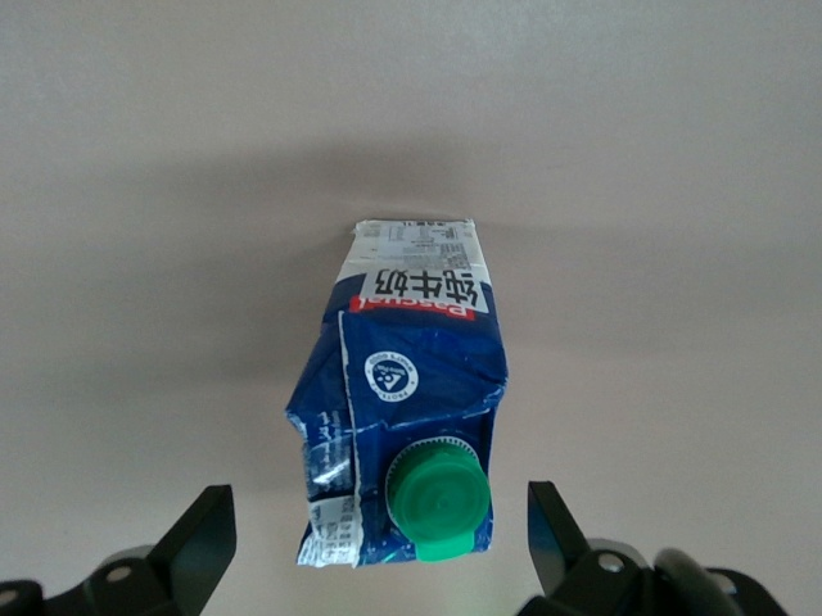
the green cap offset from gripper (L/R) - 1.8 cm right
